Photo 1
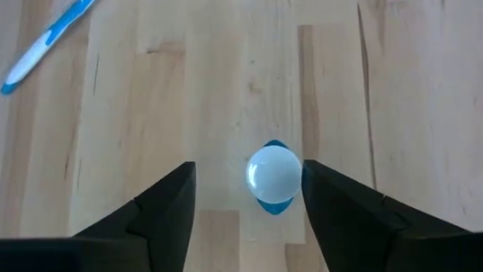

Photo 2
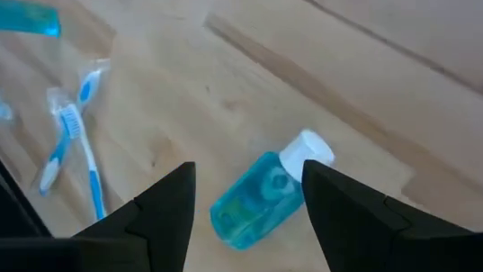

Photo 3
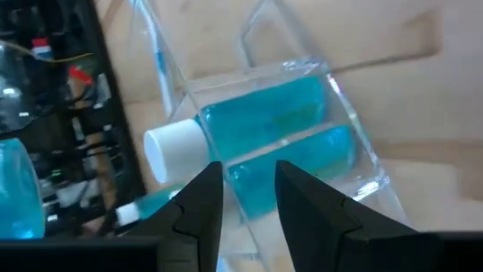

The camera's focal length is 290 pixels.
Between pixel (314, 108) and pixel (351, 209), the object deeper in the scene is pixel (314, 108).
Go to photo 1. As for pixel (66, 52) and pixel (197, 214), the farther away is pixel (66, 52).
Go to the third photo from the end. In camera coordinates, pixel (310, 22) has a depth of 21.9 cm.
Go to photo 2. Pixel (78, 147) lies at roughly 29.3 cm from the camera.
